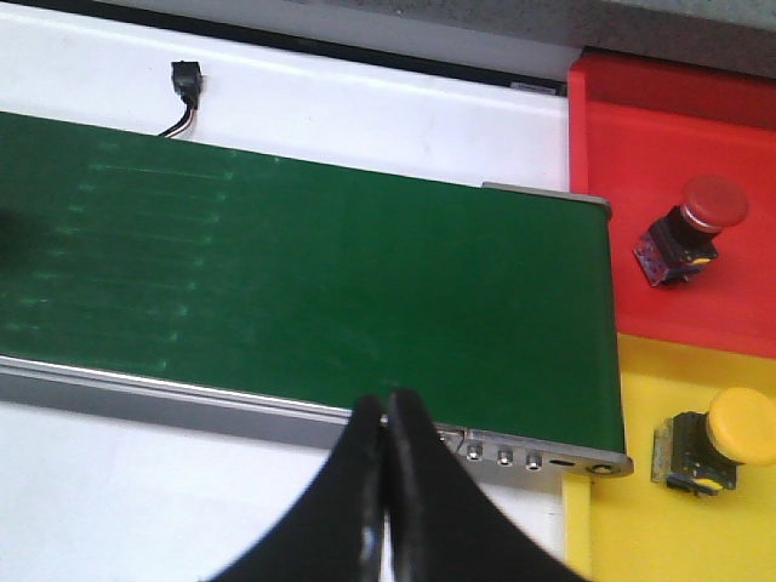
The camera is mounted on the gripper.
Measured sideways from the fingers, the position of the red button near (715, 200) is 19.2 centimeters right.
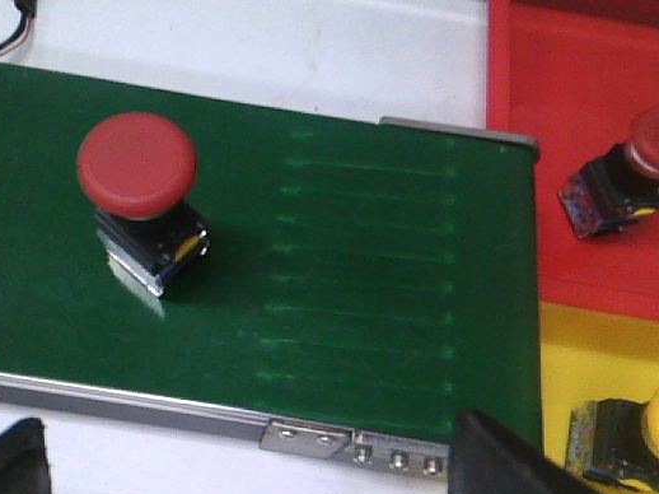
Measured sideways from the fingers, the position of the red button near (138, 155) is 4.0 centimeters left.
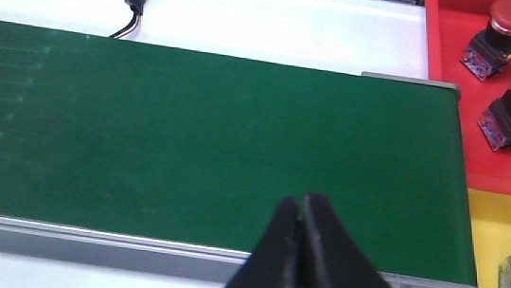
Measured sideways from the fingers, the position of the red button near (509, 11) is 17.7 centimeters right.
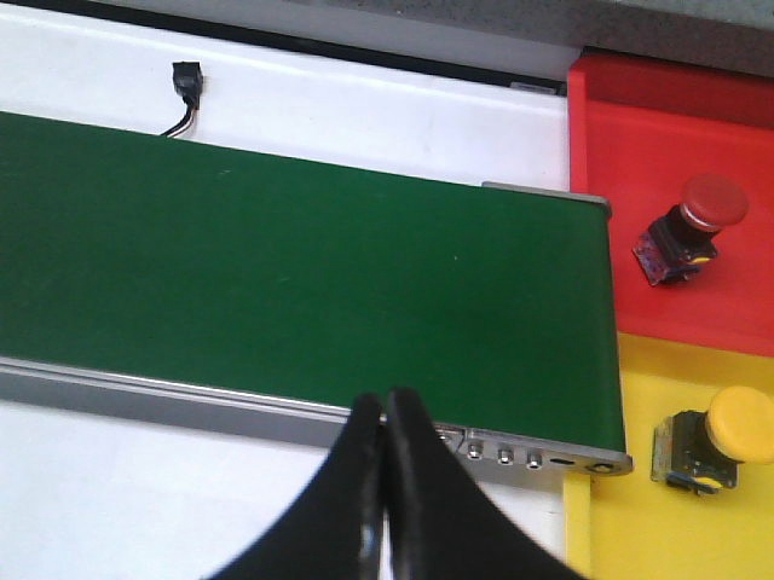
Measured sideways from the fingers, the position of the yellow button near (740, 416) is 16.6 centimeters right.
